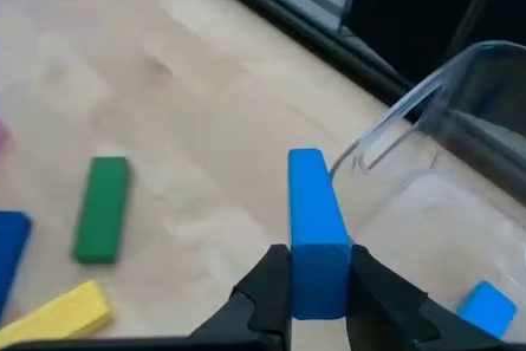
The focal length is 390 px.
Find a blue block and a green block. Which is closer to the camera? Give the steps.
Blue block: pixel (322, 244), depth ~ 9.2 cm
Green block: pixel (105, 196), depth ~ 25.2 cm
Comparison: 9.2 < 25.2
Answer: blue block
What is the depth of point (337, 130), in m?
0.313
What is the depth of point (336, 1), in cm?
178.6
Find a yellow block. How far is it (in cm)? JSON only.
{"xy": [77, 314], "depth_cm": 21.3}
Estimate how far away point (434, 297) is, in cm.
24.8
